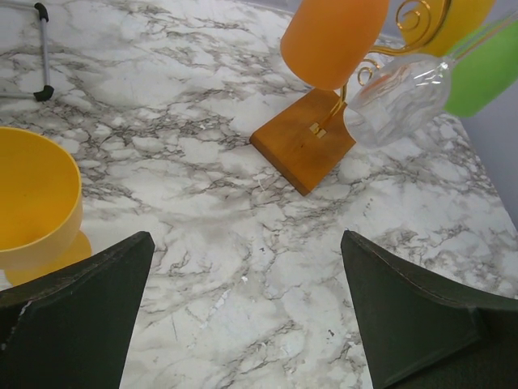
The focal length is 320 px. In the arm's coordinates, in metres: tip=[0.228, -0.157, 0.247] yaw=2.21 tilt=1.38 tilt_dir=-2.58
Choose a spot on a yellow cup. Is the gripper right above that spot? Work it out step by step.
Yellow cup: pixel (42, 239)
Spot straight below the gripper: (172, 311)
Error right in the picture ~ -0.099 m
Error up in the picture ~ 0.010 m
Picture right, in the arm's axes = (cos(yaw), sin(yaw)) = (cos(2.21), sin(2.21)) = (-0.597, 0.803)
Picture up, in the arm's axes = (-sin(yaw), cos(yaw)) = (-0.803, -0.597)
Move = error right * picture right + error up * picture up = -0.099 * (-0.597, 0.803) + 0.010 * (-0.803, -0.597) = (0.051, -0.085) m
Goal = tip + move = (0.228, -0.157) + (0.051, -0.085) = (0.279, -0.242) m
Length of the move = sqrt(0.051**2 + (-0.085)**2) = 0.099 m
Lined up (within 0.02 m)? 0.099 >= 0.02, so no
